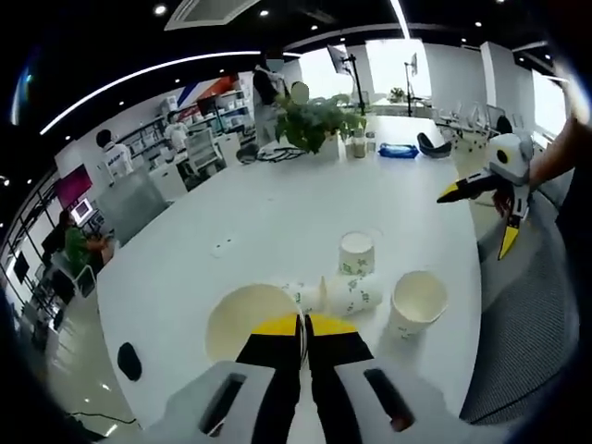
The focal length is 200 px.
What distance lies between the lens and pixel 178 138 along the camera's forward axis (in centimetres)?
319.6

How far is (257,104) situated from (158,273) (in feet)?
4.73

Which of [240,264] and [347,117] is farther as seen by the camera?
[347,117]

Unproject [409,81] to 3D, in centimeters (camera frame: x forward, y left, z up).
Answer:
(202.1, -161.3, 207.8)

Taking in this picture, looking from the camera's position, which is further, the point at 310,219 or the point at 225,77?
the point at 225,77

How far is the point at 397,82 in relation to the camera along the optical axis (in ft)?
12.30

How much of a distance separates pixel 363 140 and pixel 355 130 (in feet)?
0.21

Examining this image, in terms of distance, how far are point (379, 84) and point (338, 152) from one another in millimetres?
5126

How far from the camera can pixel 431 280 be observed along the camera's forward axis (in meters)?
0.20

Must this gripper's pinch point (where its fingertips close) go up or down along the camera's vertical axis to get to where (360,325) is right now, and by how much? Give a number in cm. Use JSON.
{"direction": "down", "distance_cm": 11.1}

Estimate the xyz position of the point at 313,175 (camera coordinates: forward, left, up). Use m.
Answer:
(0.737, -0.047, 0.178)

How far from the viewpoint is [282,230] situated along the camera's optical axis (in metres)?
0.50

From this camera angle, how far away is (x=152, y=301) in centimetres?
37.1

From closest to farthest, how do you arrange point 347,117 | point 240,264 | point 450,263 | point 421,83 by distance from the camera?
point 450,263, point 240,264, point 347,117, point 421,83

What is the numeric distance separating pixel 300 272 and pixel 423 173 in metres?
0.56

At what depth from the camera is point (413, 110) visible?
2.49 meters

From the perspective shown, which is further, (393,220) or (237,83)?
(237,83)

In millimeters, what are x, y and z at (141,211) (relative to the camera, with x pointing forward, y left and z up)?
(1061, 1137, 73)

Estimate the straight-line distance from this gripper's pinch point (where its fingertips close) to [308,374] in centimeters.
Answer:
18.8

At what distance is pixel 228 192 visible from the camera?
790 millimetres

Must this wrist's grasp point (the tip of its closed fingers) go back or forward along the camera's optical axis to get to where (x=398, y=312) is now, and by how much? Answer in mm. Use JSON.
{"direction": "forward", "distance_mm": 60}

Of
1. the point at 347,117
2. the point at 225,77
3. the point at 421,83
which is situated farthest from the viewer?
the point at 225,77

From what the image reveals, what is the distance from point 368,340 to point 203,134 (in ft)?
10.31

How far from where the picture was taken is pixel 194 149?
8.096 feet

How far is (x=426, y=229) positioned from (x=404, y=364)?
30.3cm

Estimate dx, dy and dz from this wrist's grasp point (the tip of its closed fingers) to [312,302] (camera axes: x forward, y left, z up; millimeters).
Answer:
(140, -19, -66)

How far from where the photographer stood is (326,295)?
0.838 feet
